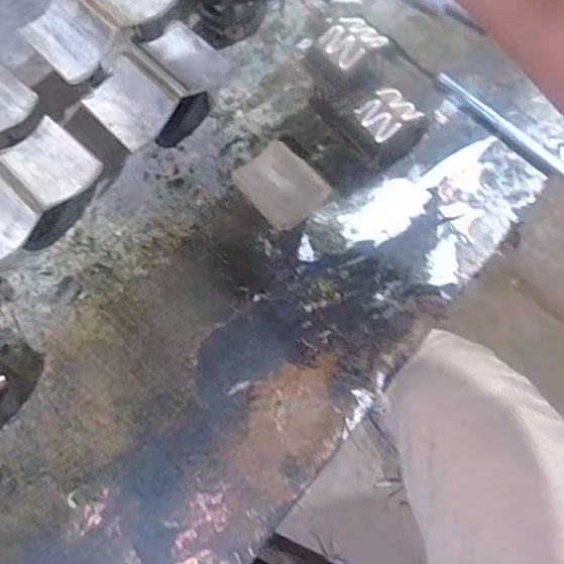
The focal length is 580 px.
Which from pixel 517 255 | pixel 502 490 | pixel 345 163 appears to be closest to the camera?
pixel 502 490

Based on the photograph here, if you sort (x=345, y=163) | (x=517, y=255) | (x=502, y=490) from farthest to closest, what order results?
(x=517, y=255)
(x=345, y=163)
(x=502, y=490)

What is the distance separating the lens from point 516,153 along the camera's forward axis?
57.8cm

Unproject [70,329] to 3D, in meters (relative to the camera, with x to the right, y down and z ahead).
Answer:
(-0.203, 0.045, 0.549)

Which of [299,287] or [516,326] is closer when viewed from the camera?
[299,287]

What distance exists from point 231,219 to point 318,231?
0.087m

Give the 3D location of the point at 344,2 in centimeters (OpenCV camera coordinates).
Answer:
(7.0, -31.3, 64.7)

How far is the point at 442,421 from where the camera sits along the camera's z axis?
54.4 centimetres

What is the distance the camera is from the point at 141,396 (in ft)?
1.717

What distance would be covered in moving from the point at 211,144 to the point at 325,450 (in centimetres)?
32.5

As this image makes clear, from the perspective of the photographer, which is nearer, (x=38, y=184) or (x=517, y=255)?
(x=38, y=184)

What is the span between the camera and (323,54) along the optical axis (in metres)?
0.511

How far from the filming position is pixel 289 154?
560 millimetres

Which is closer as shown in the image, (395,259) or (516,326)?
(395,259)

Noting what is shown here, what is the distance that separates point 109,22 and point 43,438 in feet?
1.232

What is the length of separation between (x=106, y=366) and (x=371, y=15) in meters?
0.472

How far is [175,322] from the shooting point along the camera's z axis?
54.4cm

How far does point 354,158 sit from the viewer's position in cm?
57.9

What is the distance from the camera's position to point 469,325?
108.4 centimetres

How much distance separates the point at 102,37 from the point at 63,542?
0.436 meters

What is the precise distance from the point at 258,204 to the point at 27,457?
311mm

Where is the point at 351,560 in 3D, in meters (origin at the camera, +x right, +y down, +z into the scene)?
(0.109, 0.441, 0.954)

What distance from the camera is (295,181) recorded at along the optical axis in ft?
1.823
